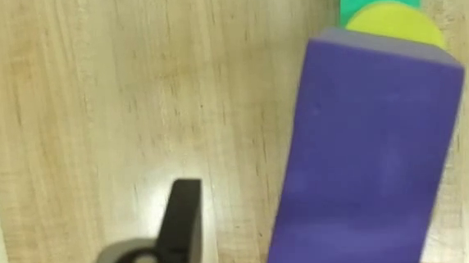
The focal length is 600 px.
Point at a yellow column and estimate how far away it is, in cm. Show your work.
Pixel: (398, 21)
Edges: (355, 12), (440, 30)
Size in the image = sqrt((440 - 355)^2 + (30 - 12)^2) = 87 px
Real size: about 3.0 cm
Distance = focal length * real size / size in the image = 600 * 3.0 / 87 = 20.7 cm
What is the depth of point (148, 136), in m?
0.402
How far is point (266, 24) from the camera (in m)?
0.369
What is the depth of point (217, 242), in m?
0.410
